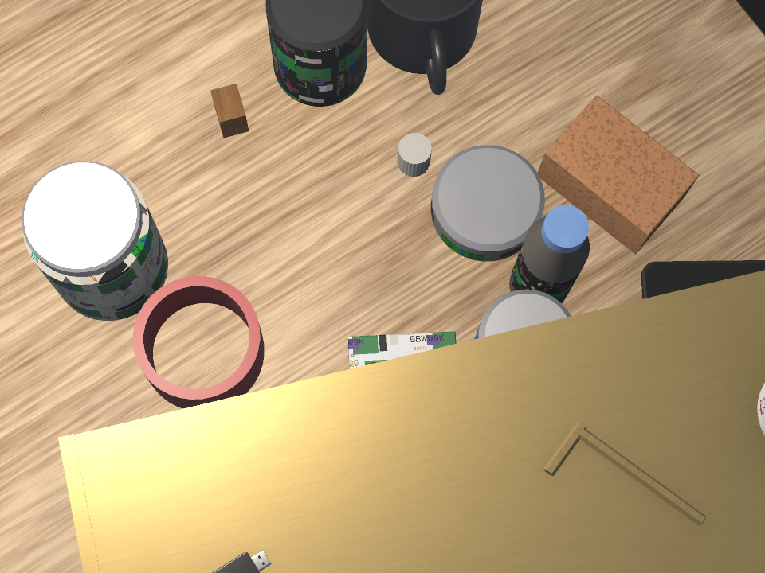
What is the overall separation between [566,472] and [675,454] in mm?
56

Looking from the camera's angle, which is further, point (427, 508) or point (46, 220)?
point (46, 220)

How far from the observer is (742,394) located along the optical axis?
70.1cm

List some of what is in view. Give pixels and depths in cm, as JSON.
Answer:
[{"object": "cap", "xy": [414, 154], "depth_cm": 105.2}, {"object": "can", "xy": [318, 48], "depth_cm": 98.8}]

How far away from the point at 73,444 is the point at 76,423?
341 mm

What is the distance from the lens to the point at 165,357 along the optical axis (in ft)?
3.40

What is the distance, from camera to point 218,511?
680mm

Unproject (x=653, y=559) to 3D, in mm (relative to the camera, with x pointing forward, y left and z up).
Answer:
(678, -133, -134)

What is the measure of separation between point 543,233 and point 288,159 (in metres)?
0.25

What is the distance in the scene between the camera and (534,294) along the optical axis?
927mm

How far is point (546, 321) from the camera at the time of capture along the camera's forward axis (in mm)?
922

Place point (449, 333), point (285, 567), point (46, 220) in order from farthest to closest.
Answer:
point (449, 333) > point (46, 220) > point (285, 567)

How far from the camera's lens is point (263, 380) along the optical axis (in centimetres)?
103.1

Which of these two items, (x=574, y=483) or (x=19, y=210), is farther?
(x=19, y=210)

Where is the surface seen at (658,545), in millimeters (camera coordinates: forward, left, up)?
(680, -136, -128)

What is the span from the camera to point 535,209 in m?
1.03

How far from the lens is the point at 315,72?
1026 mm

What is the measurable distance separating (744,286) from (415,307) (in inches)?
14.58
